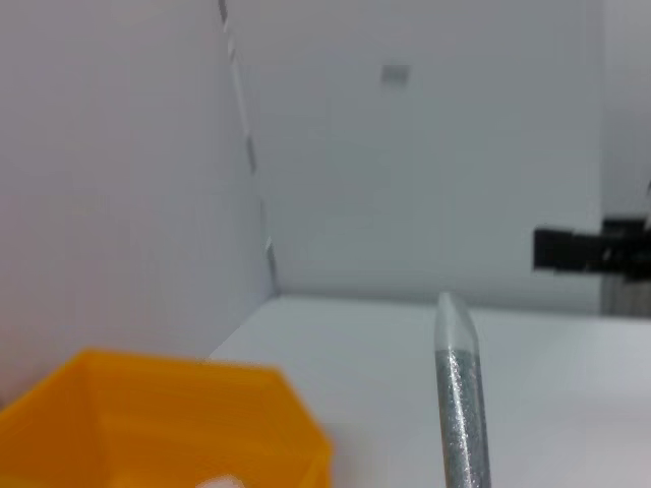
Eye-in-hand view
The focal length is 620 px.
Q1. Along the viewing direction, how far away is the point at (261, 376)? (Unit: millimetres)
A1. 435

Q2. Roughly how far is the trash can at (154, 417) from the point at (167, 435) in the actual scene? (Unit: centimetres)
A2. 1.8

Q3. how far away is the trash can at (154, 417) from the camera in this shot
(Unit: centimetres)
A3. 49.1

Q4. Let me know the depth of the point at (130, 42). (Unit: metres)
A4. 0.595

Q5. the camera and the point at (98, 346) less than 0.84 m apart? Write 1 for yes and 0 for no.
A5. 1

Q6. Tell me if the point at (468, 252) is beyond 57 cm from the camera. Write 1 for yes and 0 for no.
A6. 1

